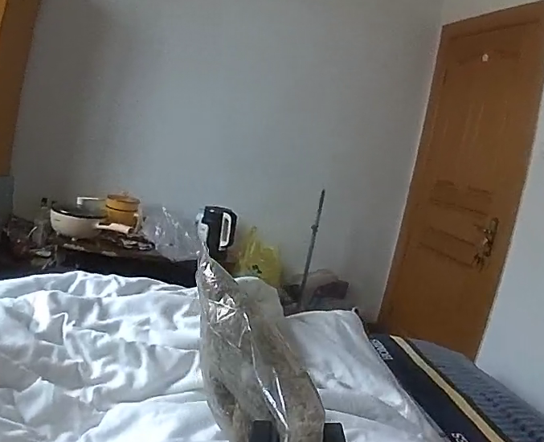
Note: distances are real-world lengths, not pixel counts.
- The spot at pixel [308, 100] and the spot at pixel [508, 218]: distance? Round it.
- about 126 centimetres
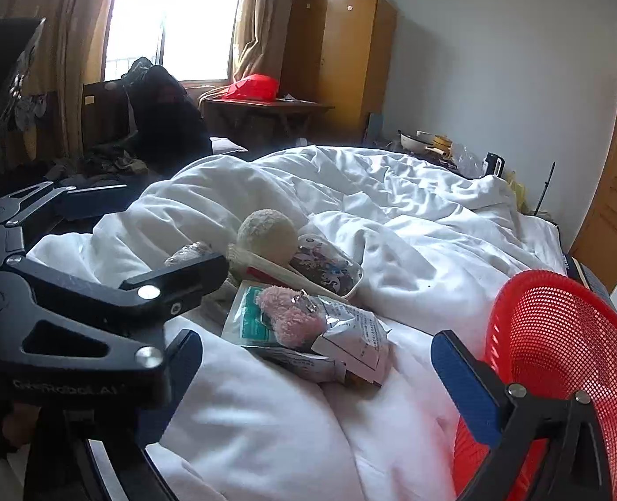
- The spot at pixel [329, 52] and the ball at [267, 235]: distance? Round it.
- about 234 centimetres
